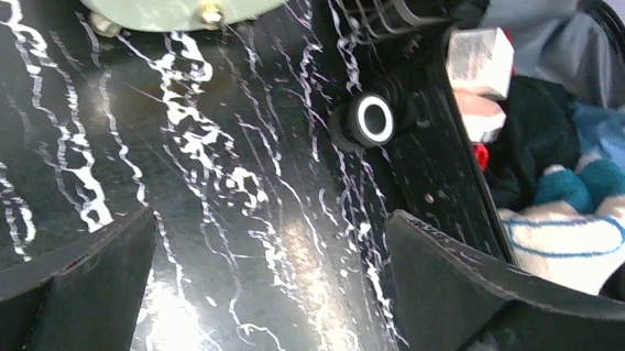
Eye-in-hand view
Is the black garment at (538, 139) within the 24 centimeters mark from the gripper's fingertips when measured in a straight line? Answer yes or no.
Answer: No.
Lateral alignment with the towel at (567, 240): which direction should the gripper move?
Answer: Right.
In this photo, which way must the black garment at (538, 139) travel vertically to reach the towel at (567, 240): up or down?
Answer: Down.
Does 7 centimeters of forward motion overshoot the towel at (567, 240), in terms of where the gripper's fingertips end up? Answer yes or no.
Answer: No.
